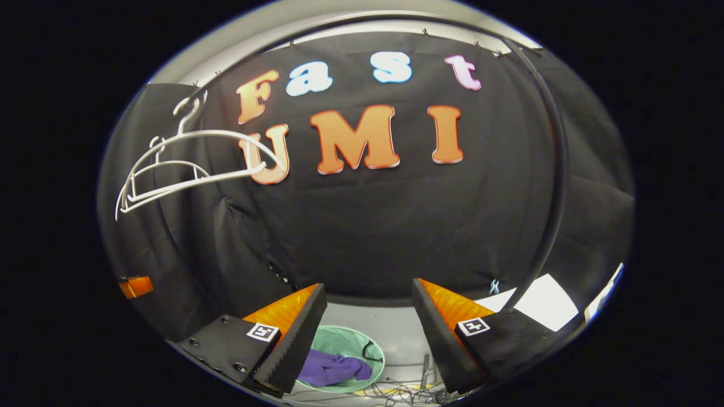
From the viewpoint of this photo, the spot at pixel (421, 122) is 0.712 m away.
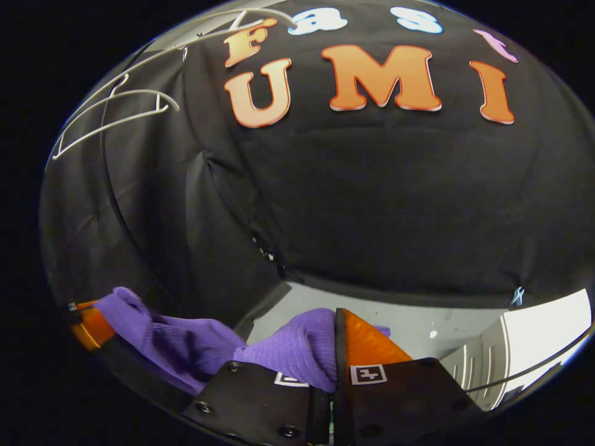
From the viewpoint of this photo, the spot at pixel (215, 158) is 0.910 m away.
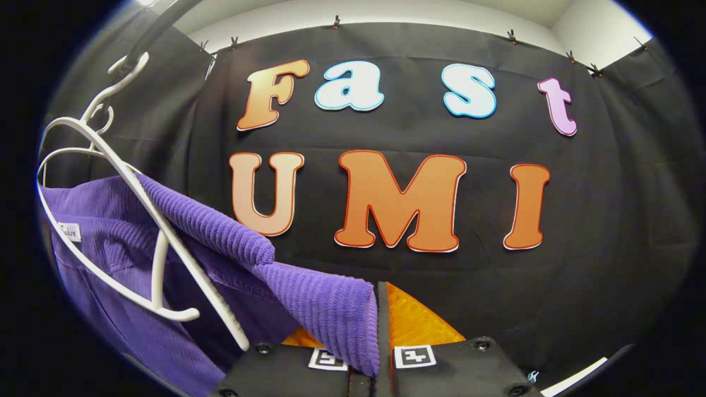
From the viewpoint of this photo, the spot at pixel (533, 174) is 0.560 m away.
